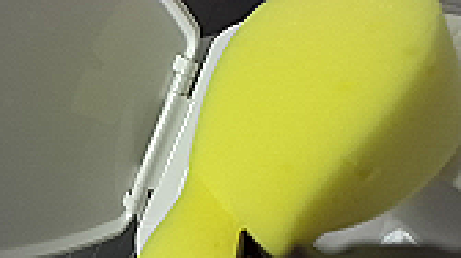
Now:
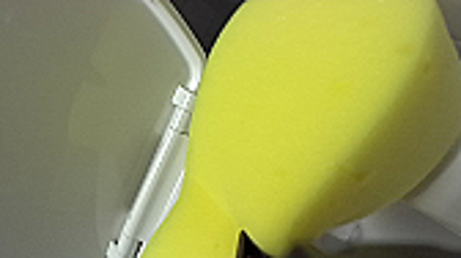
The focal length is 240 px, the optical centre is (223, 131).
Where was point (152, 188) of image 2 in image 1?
[158, 143]
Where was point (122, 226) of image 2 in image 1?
[134, 178]
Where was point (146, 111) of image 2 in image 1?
[151, 77]
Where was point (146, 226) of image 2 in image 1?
[155, 175]
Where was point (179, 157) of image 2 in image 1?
[180, 116]
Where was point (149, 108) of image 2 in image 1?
[153, 75]
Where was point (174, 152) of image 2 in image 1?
[175, 112]
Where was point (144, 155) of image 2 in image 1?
[150, 116]
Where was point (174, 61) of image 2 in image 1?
[172, 33]
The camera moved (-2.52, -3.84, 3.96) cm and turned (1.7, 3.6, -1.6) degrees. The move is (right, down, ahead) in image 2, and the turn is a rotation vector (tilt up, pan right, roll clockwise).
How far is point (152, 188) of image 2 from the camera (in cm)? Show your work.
Same point in image 1: (158, 143)
Lens distortion: small
Corrected for the turn = (158, 143) rotated by (-1.7, -3.6, 1.6) degrees = (141, 148)
Disparity in y = 148 - 188 = -40 px
Pixels from centre = 148 - 131 = 17 px
Depth = (focal length · move down - pixels from centre · move ahead) / disparity = (240 · (-3.84) - 17 · 3.96) / (-40) = (-921.6 - 67.32) / (-40) = -988.92 / (-40) = 24.7 cm
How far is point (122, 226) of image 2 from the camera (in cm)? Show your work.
Same point in image 1: (134, 178)
Lens distortion: small
Corrected for the turn = (134, 178) rotated by (-1.7, -3.6, 1.6) degrees = (114, 184)
Disparity in y = 184 - 226 = -42 px
Pixels from centre = 184 - 131 = 53 px
Depth = (focal length · move down - pixels from centre · move ahead) / disparity = (240 · (-3.84) - 53 · 3.96) / (-42) = (-921.6 - 209.88) / (-42) = -1131.48 / (-42) = 26.9 cm
